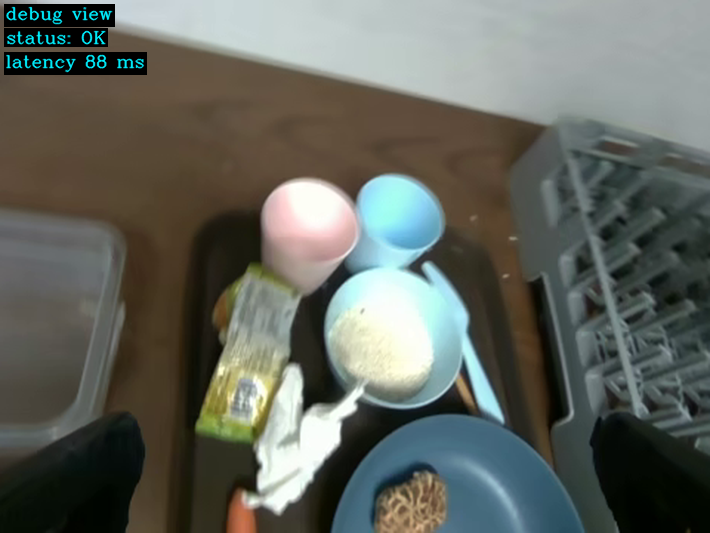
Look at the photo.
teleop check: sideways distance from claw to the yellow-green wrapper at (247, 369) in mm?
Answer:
left 92 millimeters
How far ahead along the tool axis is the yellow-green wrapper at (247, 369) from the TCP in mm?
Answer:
around 215 millimeters
